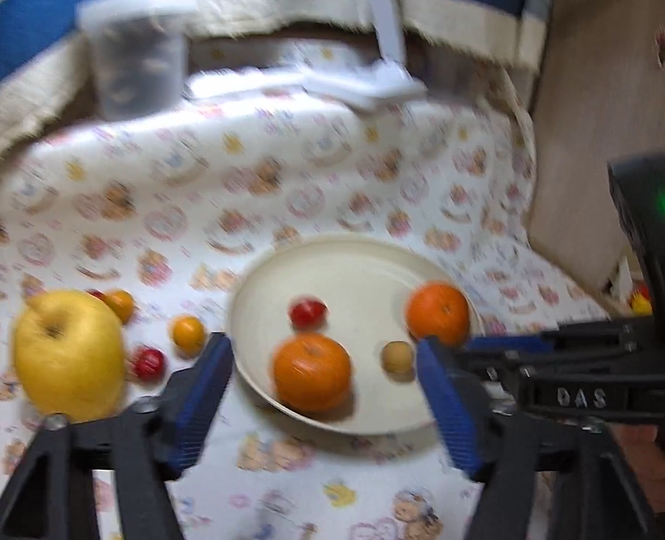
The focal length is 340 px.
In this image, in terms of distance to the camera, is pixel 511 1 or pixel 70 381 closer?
pixel 70 381

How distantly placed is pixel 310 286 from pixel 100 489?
0.765ft

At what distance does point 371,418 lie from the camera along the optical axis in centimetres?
20.0

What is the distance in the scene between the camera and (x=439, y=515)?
0.153 metres

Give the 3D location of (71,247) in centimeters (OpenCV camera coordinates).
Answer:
(-23.1, -1.6, 23.1)

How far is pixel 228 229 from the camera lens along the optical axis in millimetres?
299

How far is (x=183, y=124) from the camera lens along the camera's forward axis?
22.3 cm

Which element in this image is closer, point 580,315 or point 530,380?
point 530,380

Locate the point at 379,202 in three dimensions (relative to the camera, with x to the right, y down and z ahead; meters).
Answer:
(0.052, -0.073, 0.359)

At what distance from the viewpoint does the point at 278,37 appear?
30.9 centimetres

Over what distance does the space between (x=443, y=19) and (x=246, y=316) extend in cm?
32.9

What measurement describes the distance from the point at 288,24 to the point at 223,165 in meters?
0.206

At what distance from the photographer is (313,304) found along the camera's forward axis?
0.253 meters

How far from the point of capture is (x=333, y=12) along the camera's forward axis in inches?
11.72

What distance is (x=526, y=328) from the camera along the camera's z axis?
294 mm

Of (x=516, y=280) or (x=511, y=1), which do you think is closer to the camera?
(x=511, y=1)

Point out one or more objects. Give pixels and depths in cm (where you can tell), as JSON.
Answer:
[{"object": "yellow apple", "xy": [69, 361], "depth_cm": 13.8}, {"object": "cream plate", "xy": [351, 258], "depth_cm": 31.9}, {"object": "wooden board", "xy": [606, 105]}]

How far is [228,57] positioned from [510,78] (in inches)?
14.57
